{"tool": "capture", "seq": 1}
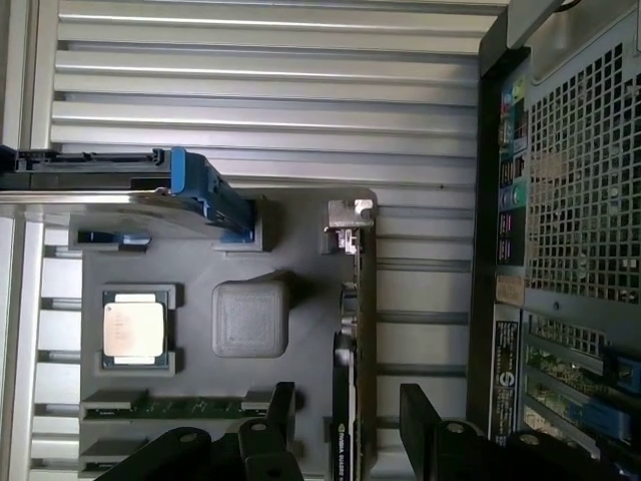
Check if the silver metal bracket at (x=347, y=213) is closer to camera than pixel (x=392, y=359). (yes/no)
yes

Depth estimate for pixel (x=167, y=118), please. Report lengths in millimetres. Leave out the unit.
301

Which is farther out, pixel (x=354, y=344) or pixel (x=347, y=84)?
pixel (x=347, y=84)

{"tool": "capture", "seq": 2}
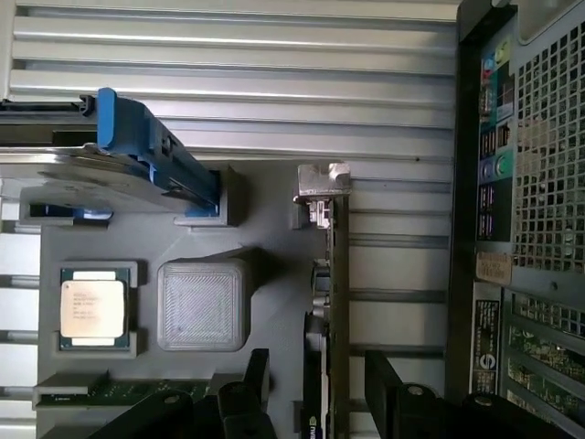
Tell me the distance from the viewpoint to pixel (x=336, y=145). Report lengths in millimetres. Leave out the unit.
260

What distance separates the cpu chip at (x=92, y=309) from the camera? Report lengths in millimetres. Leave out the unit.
232

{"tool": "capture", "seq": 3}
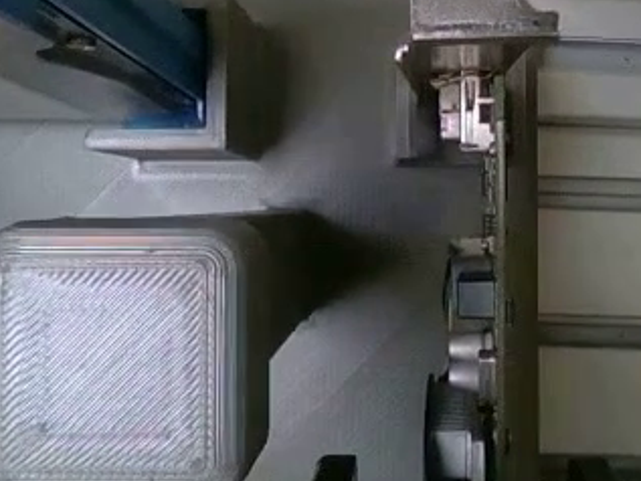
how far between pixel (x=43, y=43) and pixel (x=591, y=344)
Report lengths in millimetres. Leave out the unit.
164

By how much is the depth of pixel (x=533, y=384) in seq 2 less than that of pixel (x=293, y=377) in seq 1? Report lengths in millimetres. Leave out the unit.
83

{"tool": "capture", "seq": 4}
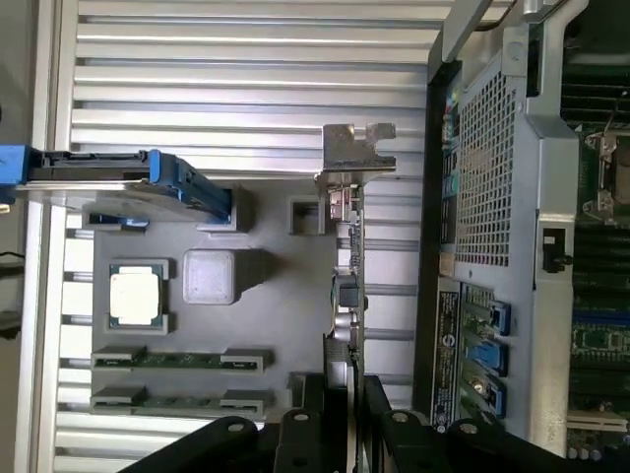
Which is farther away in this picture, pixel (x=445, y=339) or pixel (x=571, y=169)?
pixel (x=445, y=339)

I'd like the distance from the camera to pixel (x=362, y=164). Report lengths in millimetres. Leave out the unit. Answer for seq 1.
298

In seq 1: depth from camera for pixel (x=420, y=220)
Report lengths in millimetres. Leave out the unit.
296

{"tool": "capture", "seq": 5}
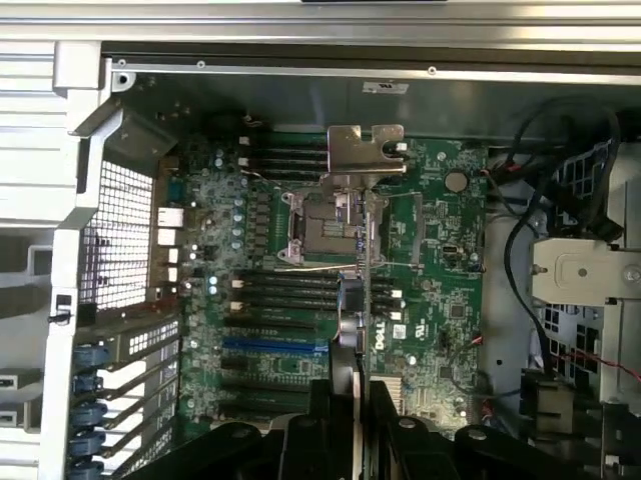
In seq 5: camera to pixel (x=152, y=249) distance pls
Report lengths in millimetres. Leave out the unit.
355

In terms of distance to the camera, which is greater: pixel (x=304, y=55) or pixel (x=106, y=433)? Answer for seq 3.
pixel (x=304, y=55)

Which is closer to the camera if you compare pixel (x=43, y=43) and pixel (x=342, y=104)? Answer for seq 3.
pixel (x=43, y=43)

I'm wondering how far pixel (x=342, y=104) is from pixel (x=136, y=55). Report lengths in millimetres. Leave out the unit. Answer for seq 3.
84

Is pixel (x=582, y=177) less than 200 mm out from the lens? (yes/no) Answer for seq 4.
no

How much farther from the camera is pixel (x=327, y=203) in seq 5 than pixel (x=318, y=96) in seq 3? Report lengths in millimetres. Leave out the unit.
161

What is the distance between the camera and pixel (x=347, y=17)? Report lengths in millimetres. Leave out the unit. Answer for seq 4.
345

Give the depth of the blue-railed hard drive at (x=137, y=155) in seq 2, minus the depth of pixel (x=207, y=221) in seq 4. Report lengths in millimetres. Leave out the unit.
-210

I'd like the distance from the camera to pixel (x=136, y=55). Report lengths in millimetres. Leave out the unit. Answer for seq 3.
144

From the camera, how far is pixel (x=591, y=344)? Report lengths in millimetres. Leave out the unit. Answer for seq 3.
221

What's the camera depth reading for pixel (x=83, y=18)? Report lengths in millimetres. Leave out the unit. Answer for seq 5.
424

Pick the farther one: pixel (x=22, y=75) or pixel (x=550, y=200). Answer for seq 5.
pixel (x=22, y=75)

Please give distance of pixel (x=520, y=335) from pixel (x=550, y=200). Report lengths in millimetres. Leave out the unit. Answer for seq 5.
129

